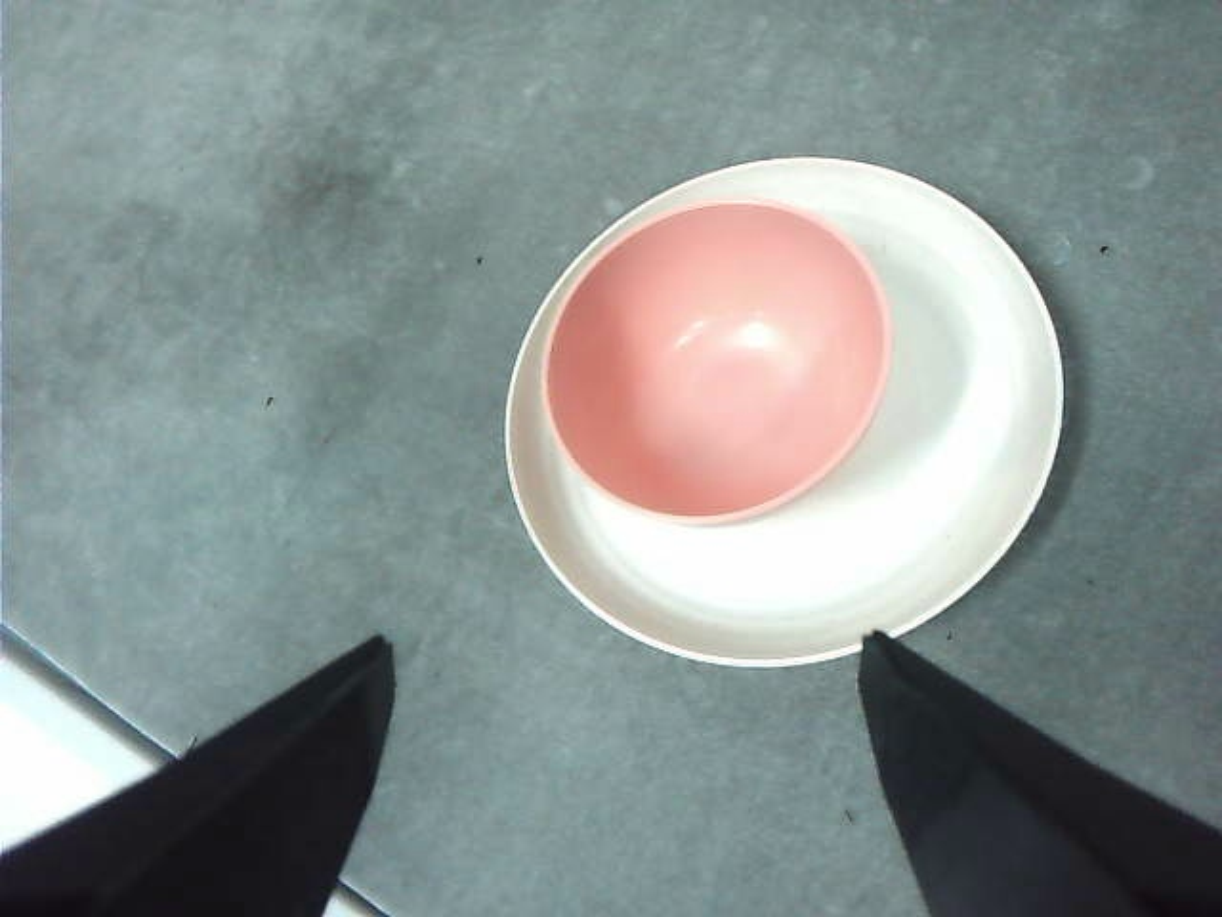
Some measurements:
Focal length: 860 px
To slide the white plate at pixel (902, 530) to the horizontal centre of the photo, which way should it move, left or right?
Left.

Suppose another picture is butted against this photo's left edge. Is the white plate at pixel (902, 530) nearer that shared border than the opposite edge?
No.

